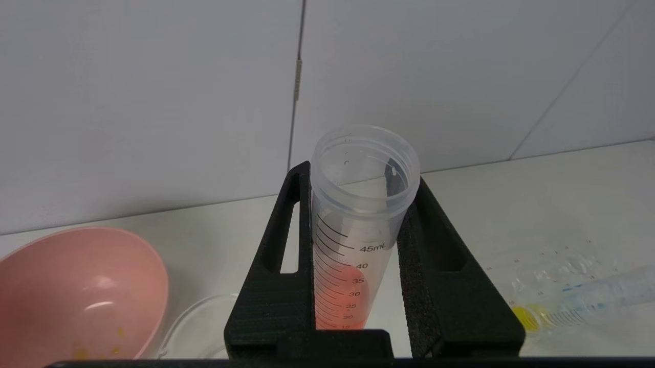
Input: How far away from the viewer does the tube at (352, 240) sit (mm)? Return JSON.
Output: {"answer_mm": 102}
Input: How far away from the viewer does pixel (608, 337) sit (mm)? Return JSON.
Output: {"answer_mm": 383}
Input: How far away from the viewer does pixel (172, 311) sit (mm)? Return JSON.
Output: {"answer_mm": 338}
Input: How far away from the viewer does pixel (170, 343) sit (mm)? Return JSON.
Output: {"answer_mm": 320}
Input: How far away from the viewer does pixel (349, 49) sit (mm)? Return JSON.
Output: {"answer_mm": 319}
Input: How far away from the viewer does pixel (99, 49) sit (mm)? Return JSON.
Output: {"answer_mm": 252}
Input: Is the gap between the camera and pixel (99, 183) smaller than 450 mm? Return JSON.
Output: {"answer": true}
